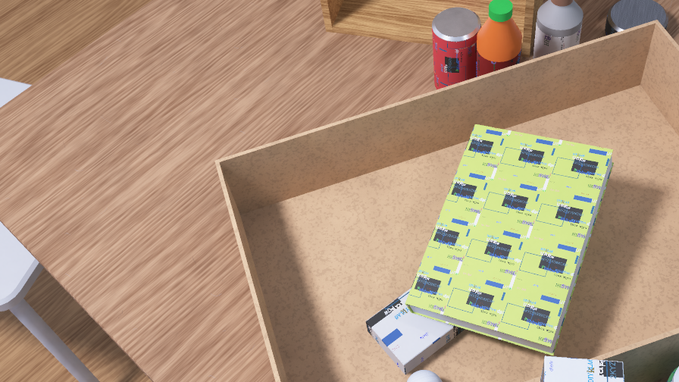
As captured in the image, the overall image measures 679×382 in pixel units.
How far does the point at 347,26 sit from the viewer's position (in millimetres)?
1286

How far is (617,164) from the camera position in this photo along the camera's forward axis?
3.542ft

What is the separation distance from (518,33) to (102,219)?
2.029ft

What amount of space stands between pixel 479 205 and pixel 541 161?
0.090 metres

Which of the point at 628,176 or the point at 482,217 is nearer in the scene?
the point at 482,217

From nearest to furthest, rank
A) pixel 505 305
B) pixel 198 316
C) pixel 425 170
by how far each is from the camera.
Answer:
pixel 505 305 → pixel 198 316 → pixel 425 170

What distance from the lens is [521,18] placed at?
1247mm

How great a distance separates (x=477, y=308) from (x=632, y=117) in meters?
0.404

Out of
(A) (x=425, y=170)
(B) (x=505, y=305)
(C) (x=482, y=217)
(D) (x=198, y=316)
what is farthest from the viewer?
(A) (x=425, y=170)

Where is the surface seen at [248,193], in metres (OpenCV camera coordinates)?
(-0.120, 0.004, 1.079)

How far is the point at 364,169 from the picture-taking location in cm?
111.4

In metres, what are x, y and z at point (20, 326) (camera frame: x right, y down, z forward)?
(-0.707, 0.300, 1.809)

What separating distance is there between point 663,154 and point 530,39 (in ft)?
0.824

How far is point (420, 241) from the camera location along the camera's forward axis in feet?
3.439

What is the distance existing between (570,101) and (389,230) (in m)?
0.318

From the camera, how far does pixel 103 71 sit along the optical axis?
4.305 feet

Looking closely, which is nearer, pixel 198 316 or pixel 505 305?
pixel 505 305

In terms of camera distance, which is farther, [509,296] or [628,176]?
[628,176]

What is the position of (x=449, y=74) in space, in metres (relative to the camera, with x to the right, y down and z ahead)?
(0.153, -0.163, 1.143)

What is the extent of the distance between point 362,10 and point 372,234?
41.8cm

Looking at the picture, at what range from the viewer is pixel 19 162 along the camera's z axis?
4.001ft

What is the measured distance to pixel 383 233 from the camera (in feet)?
3.486

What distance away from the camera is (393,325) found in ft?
3.124
